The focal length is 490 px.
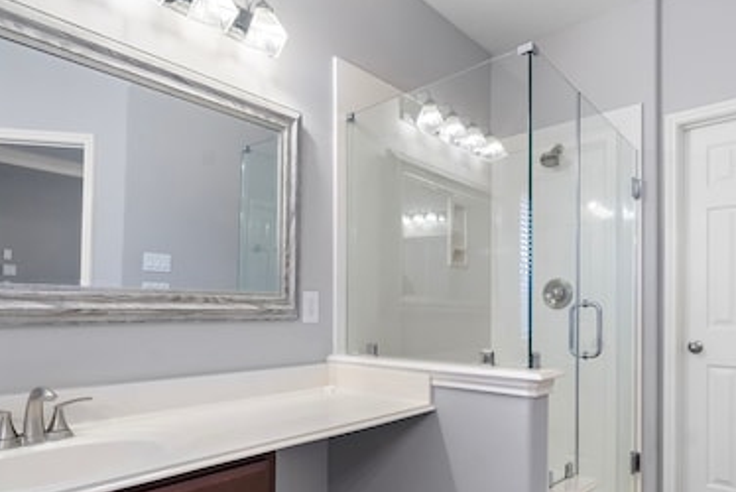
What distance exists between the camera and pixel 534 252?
6.10 feet

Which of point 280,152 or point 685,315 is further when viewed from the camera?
point 685,315

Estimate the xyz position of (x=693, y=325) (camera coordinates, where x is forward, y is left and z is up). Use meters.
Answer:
(2.30, -1.67, -0.41)

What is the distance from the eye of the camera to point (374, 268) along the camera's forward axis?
2.20m

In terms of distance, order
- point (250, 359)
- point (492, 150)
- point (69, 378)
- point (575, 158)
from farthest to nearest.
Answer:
point (492, 150)
point (575, 158)
point (250, 359)
point (69, 378)

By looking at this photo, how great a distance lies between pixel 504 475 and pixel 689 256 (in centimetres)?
168

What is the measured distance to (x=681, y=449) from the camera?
2245 mm

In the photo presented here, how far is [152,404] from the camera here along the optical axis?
1502 millimetres

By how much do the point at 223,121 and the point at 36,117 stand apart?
53 centimetres

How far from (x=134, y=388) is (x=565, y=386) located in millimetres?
1505

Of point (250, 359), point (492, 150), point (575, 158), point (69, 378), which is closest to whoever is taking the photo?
point (69, 378)

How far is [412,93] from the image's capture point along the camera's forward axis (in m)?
2.45

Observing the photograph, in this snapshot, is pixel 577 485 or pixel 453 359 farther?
pixel 453 359

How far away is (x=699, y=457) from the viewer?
221cm

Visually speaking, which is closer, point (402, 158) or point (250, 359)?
point (250, 359)

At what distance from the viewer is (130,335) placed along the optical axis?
4.99 ft

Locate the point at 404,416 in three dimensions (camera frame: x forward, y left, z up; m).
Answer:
(1.50, -0.12, -0.54)

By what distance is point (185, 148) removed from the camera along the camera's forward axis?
1.73 m

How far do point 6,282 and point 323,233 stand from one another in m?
1.03

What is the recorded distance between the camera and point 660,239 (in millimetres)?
2376

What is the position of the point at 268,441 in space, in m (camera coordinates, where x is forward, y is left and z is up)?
(1.17, 0.23, -0.48)

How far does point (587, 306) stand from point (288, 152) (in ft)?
4.49

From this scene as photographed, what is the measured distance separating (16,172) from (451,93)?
6.22ft
